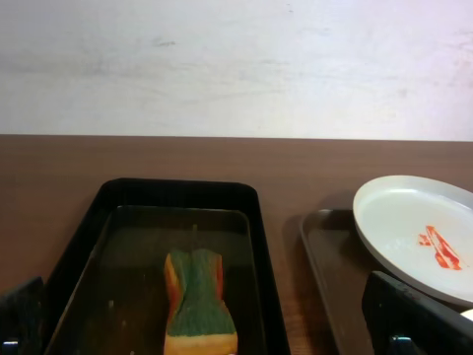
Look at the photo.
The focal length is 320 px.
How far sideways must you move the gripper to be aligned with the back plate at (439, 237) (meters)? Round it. 0.27 metres right
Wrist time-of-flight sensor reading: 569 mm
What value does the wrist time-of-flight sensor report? 569 mm
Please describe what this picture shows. The picture shows a brown wooden surface against a pale wall, holding a dark tray with a multicoloured item in it and a second tray beside it with a white plate bearing red marks, while dark gripper fingers appear at the lower edges.
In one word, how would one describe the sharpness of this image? Soft
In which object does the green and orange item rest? The green and orange item rests in the black tray.
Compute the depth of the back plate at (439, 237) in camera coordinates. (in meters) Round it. 0.37 metres
